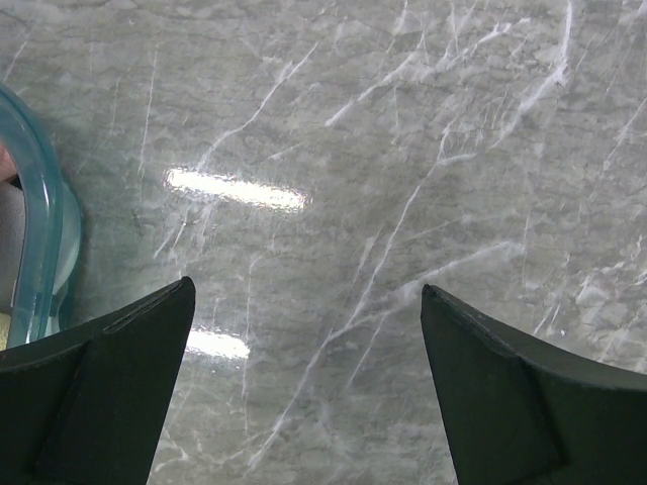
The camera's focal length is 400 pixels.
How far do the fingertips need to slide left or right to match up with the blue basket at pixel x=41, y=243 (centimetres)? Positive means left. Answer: +12.7
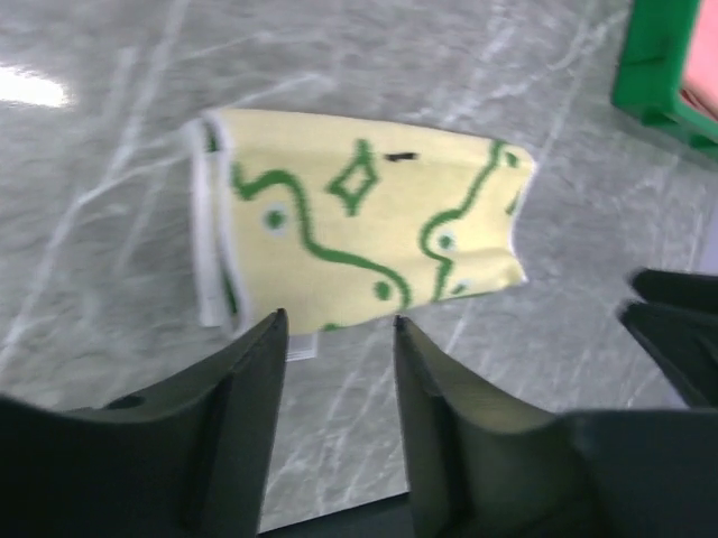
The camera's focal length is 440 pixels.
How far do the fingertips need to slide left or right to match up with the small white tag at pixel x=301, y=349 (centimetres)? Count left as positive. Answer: +3.3
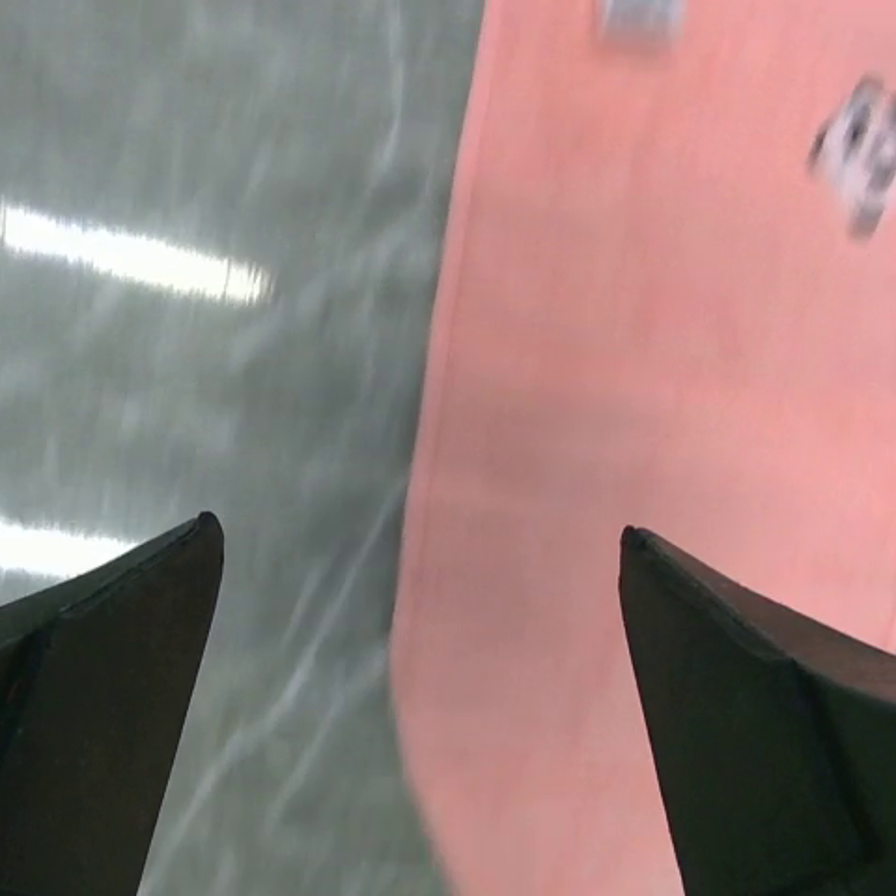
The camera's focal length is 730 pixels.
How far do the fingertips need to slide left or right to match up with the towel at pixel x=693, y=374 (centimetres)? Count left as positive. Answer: -10.7
